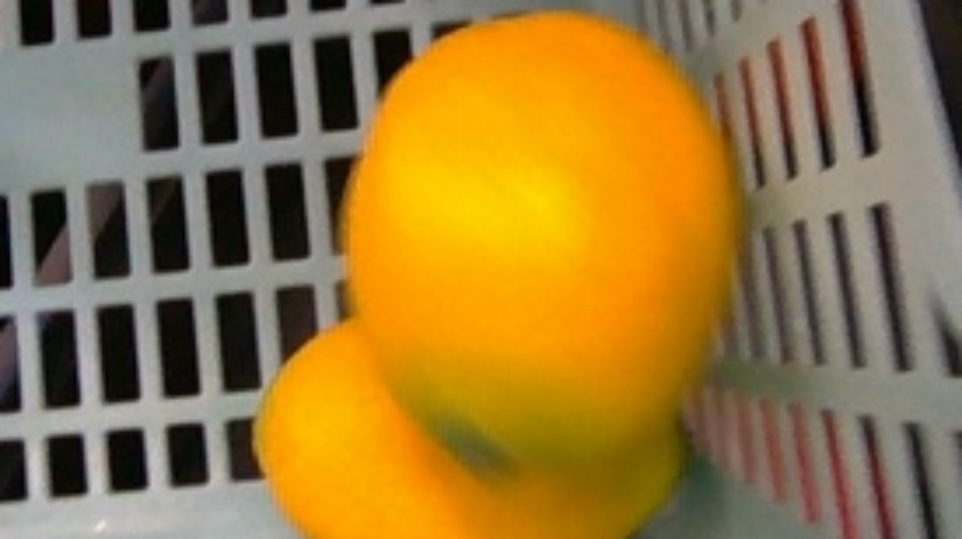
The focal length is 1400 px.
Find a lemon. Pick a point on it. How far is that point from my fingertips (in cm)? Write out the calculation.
Where the fingertips would meet: pixel (484, 417), depth ≈ 10.0 cm
Lemon: pixel (369, 488), depth ≈ 27.5 cm
Ahead = object depth - fingertip depth = 27.5 - 10.0 = 17.5 cm
Right of the fingertips ≈ -0.9 cm
Down from the fingertips ≈ 5.3 cm
Distance = sqrt(ahead^2 + right^2 + down^2) = sqrt(17.5^2 + (-0.9)^2 + 5.3^2) = 18.3 cm
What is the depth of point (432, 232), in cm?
23.1
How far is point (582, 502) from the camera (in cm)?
26.8
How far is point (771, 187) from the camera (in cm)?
23.1
